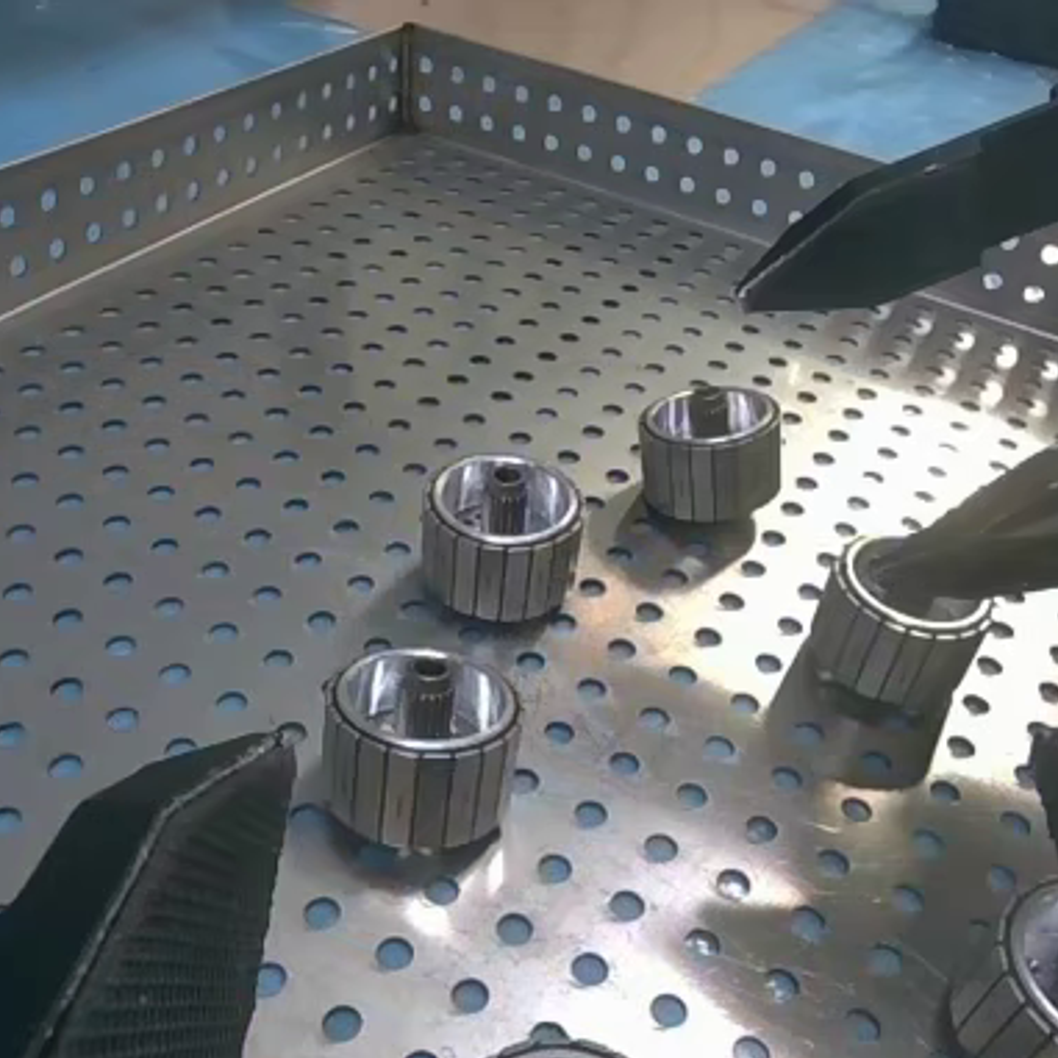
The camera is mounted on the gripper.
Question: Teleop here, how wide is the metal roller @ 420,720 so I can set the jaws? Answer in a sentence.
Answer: The metal roller @ 420,720 measures 0.03 metres across.

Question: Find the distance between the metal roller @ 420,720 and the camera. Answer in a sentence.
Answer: The range from the camera to the metal roller @ 420,720 is 0.19 metres.

